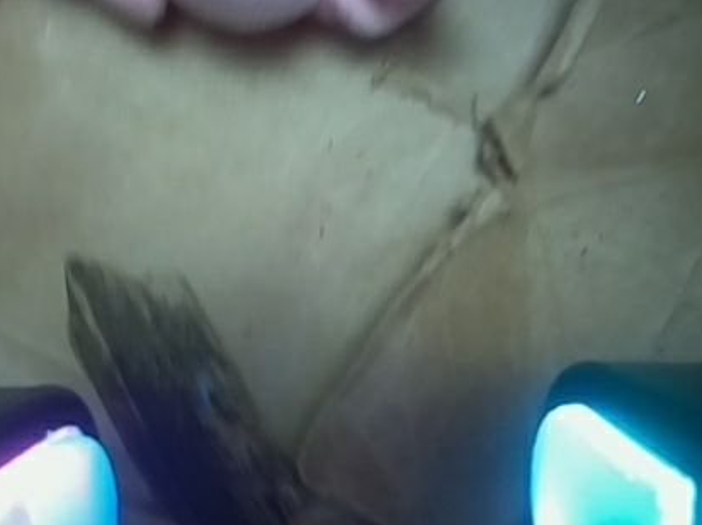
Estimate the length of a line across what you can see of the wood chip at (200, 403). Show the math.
True size: about 2.7 cm
Edge pixels: (126, 446), (243, 379)
Size in the image = sqrt((243 - 126)^2 + (446 - 379)^2) = 135 px
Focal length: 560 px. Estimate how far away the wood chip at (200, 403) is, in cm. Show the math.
Distance = focal length * true size / size in the image = 560 * 2.7 / 135 = 11.2 cm
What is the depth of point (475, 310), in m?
0.111
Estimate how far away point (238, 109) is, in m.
0.112
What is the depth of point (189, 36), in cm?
11.0
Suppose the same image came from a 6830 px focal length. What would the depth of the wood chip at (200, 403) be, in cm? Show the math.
Distance = focal length * true size / size in the image = 6830 * 2.7 / 135 = 136.6 cm
